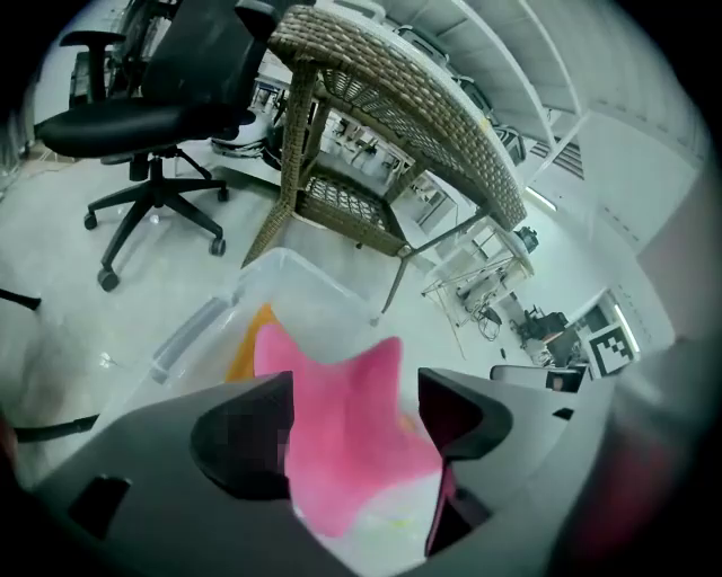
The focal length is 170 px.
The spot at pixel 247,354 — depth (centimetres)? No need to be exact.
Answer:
Somewhere near 30 centimetres.
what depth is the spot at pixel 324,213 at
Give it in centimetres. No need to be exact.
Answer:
The camera is 41 centimetres from the spot at pixel 324,213.
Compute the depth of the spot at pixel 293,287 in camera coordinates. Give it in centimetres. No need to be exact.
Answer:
Maybe 36 centimetres.
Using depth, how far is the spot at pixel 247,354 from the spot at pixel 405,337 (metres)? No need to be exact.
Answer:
~0.70 metres
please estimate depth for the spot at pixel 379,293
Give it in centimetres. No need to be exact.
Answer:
90 centimetres.
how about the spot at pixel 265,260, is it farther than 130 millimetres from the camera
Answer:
yes
